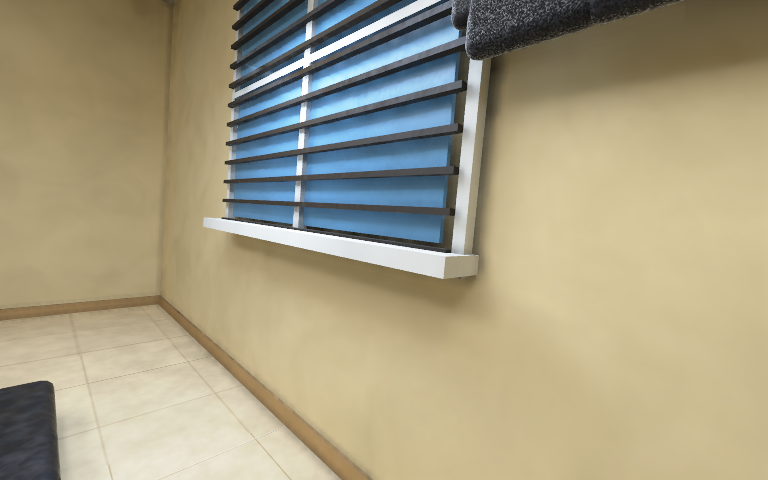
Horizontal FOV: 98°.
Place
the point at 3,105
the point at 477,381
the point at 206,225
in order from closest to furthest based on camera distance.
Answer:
the point at 477,381
the point at 206,225
the point at 3,105

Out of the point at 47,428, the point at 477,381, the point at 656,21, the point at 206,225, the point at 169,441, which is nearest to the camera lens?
the point at 656,21

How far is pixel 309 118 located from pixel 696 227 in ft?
3.963

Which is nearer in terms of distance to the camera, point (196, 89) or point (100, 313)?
point (196, 89)

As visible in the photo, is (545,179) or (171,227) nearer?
(545,179)

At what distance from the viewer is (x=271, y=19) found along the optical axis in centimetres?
148.5

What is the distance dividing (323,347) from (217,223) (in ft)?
2.844

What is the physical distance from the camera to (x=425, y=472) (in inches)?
37.85

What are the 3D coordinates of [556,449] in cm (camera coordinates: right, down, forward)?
(37.2, 45.1, 72.1)

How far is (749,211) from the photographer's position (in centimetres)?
53.1

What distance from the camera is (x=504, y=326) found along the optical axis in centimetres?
80.6

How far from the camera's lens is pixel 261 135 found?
152.6 centimetres

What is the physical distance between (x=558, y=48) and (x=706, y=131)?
1.085 ft

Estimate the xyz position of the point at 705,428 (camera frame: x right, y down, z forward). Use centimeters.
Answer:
(53.9, 31.6, 56.2)

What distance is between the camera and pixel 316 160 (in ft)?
4.226

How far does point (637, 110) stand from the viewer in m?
0.633

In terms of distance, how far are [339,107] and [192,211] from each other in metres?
1.802

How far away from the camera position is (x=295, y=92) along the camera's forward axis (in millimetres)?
1403

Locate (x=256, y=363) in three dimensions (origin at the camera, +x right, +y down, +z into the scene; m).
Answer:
(-0.651, 0.631, 1.710)

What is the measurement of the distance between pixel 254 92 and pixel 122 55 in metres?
2.046

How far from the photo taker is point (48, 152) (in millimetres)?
2471

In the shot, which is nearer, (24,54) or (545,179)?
(545,179)

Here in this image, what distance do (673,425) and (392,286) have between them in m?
0.699
